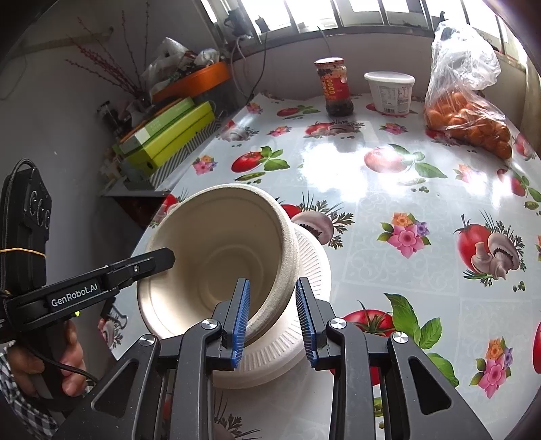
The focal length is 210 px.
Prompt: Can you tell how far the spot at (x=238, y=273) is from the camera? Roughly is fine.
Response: Close to 17 cm.

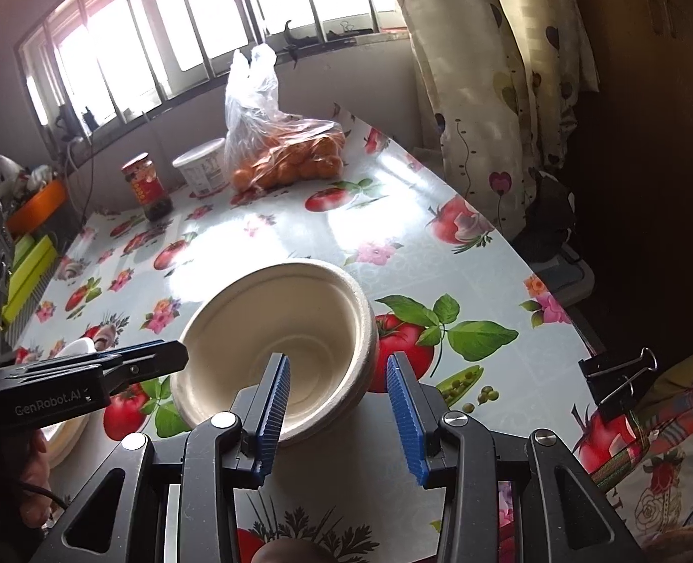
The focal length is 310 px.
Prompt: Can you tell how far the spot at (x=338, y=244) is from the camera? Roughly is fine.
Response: Close to 32 cm.

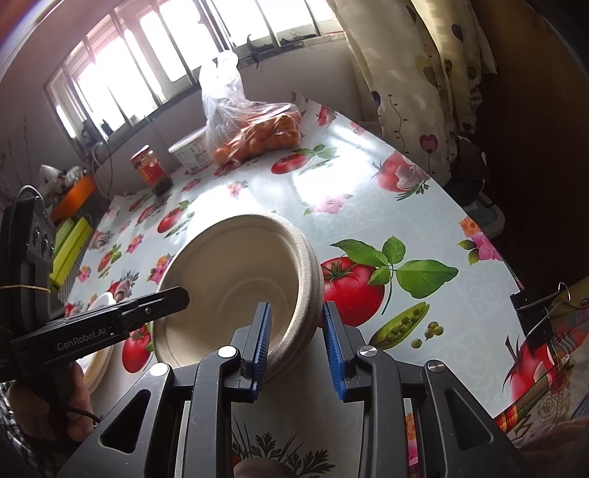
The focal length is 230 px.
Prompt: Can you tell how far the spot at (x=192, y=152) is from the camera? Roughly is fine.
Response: Close to 47 cm.

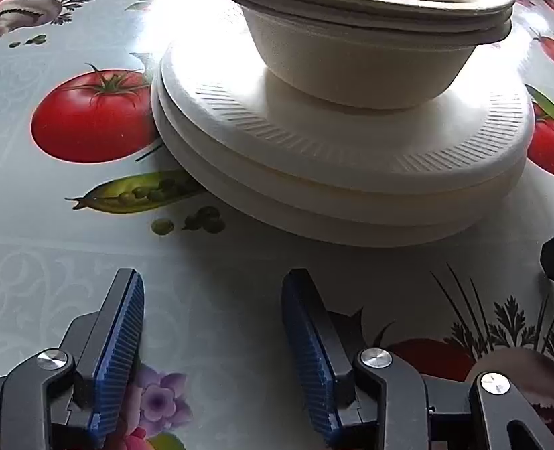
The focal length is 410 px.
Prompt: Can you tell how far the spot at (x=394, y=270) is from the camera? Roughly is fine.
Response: Close to 14 cm.

